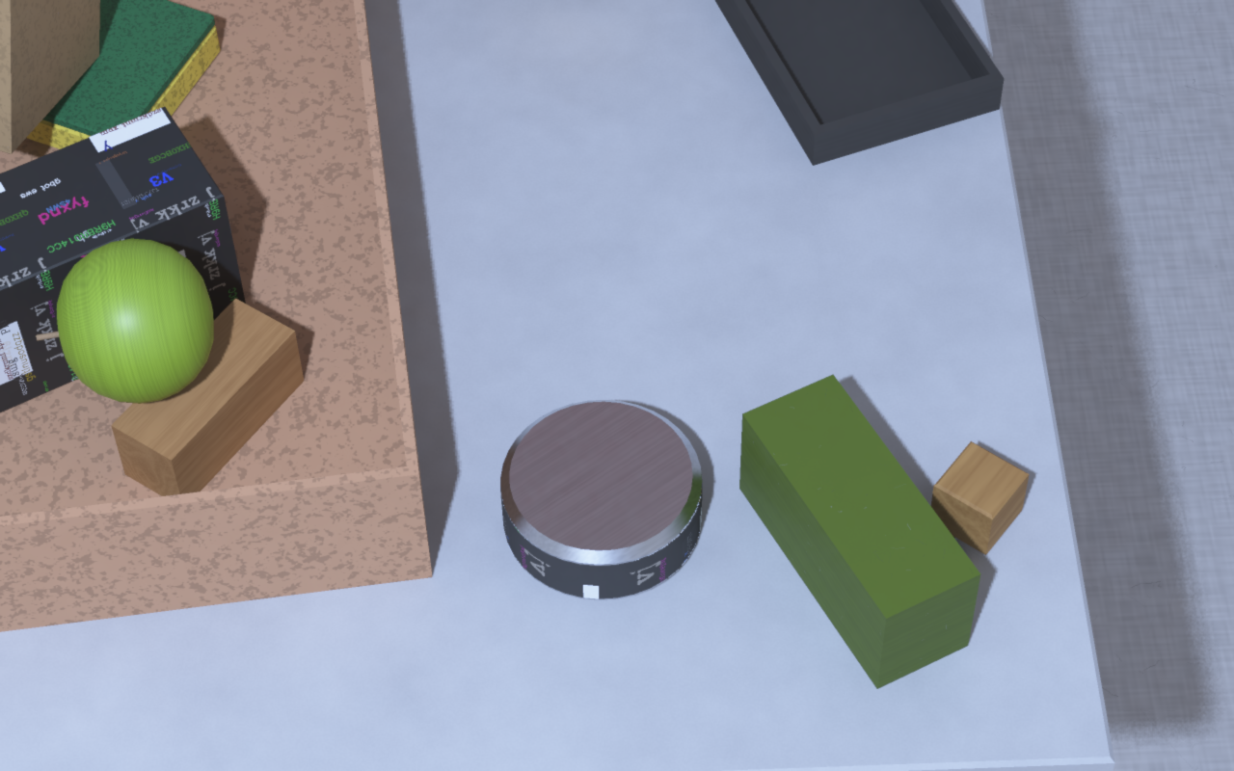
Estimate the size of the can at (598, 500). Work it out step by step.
Real span ≈ 8.3 cm
Edge pixels: (501, 500), (701, 500)
Apparent span = 701 − 501 = 200 px
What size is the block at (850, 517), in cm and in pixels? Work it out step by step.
Real span ≈ 12.7 cm
Edge pixels: (771, 401), (945, 655)
Apparent span = √((945 − 771)² + (655 − 401)²) = 308 px
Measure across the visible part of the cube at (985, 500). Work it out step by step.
Real span ≈ 3.6 cm
Edge pixels: (946, 469), (1012, 521)
Apparent span = √((1012 − 946)² + (521 − 469)²) = 84 px
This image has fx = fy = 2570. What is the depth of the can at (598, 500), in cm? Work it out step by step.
Distance = focal length × real span / apparent span = 2570 × 8.3 / 200 = 106.7 cm
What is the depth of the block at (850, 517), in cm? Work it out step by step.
Distance = focal length × real span / apparent span = 2570 × 12.7 / 308 = 106.0 cm
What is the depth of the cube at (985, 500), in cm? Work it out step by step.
Distance = focal length × real span / apparent span = 2570 × 3.6 / 84 = 110.1 cm
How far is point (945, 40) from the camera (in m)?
1.274
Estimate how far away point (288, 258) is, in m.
1.193
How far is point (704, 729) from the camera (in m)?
1.041
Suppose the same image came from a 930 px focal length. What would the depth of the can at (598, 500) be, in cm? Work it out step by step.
Distance = focal length × real span / apparent span = 930 × 8.3 / 200 = 38.6 cm
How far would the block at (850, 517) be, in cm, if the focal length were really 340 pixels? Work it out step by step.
Distance = focal length × real span / apparent span = 340 × 12.7 / 308 = 14.0 cm
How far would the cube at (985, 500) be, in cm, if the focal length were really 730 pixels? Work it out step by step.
Distance = focal length × real span / apparent span = 730 × 3.6 / 84 = 31.3 cm
